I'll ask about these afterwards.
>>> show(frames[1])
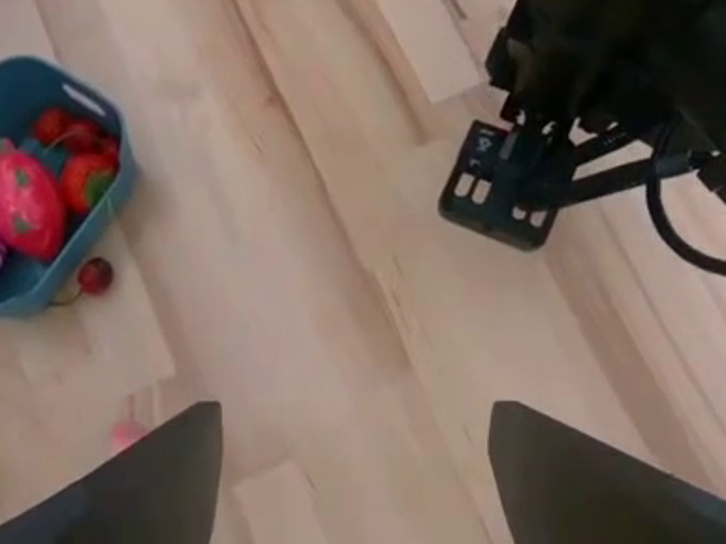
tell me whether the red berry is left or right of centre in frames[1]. Left.
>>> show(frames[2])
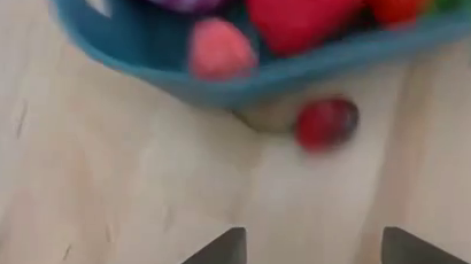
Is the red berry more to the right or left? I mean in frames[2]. Right.
